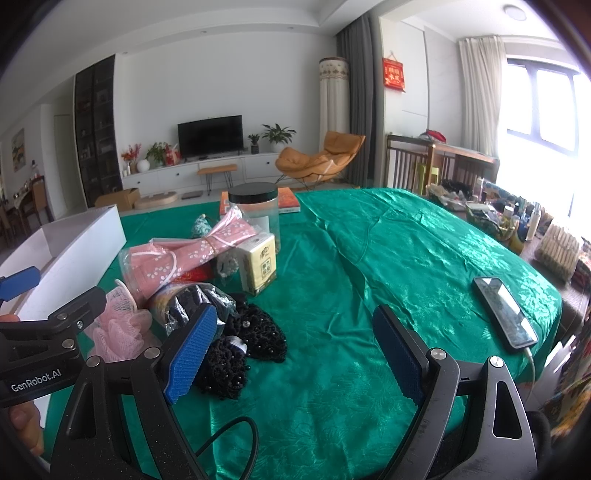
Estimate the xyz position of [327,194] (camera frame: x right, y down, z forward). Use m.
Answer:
(0.111, -0.156, 0.702)

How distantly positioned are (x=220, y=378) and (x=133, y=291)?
0.13m

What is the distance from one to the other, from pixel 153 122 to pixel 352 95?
262.2 centimetres

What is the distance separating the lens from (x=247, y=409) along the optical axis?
0.528ft

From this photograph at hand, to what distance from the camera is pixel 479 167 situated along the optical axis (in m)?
2.14

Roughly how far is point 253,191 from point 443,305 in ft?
1.08

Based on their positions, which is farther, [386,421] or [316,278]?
[316,278]

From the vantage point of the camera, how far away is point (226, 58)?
2139 millimetres

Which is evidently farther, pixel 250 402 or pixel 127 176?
pixel 127 176

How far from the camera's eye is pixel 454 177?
8.520 ft

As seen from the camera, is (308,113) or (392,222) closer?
(392,222)

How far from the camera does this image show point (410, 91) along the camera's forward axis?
2.01 metres

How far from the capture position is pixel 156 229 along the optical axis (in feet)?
1.67

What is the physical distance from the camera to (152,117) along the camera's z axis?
2.27m

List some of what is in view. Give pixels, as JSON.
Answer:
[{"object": "black beaded net", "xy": [244, 343]}]

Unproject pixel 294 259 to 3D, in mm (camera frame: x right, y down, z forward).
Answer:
(3, 25, 381)

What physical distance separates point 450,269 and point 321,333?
268 mm

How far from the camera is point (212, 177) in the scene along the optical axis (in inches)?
104.09
